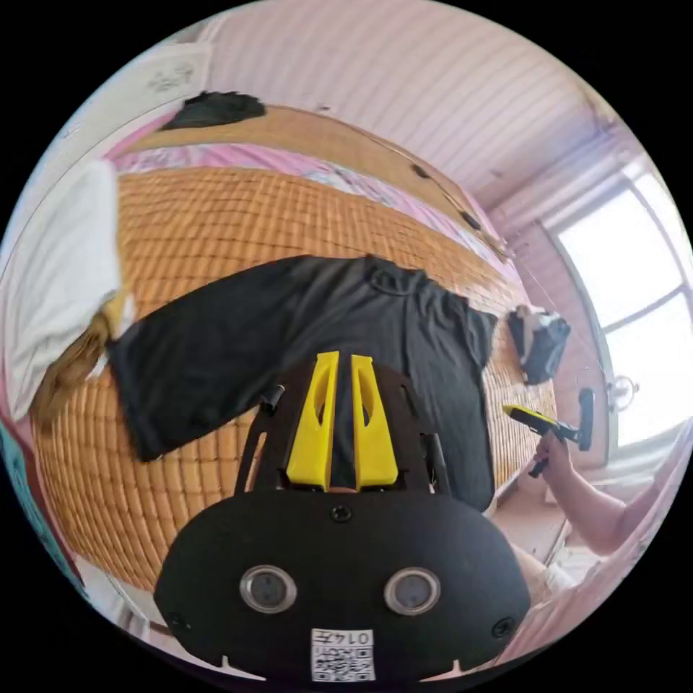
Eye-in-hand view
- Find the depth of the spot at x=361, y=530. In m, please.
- 0.041 m, roughly.
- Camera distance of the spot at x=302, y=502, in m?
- 0.048 m or so.
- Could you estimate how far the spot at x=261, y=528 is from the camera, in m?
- The depth is 0.040 m.
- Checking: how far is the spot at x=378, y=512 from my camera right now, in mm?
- Roughly 46 mm from the viewpoint.
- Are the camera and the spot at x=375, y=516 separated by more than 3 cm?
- yes
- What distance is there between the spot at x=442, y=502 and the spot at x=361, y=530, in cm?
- Looks like 2.5 cm.
